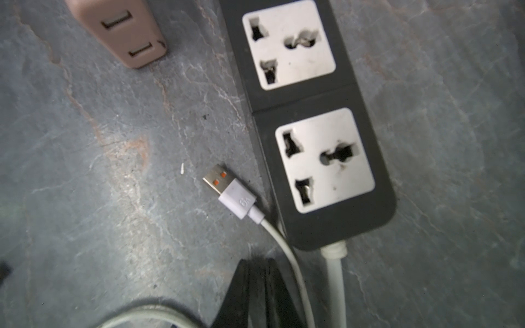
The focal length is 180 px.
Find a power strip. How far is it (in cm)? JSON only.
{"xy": [334, 195], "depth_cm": 7.4}
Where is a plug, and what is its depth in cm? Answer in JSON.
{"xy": [119, 22], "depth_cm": 8.1}
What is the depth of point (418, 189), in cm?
10.7
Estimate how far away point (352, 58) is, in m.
0.115
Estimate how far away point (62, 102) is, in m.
0.103
